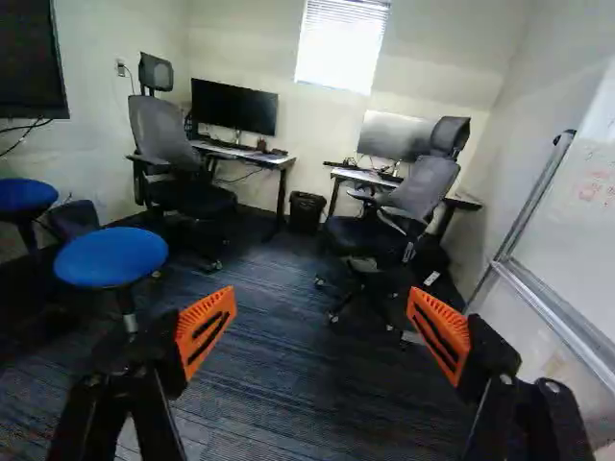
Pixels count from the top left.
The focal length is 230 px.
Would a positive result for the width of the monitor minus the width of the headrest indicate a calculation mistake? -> no
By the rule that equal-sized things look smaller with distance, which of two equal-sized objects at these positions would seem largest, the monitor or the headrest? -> the headrest
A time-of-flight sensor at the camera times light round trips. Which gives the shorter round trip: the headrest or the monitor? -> the headrest
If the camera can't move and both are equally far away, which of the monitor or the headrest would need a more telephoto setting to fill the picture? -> the headrest
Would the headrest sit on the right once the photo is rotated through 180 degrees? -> yes
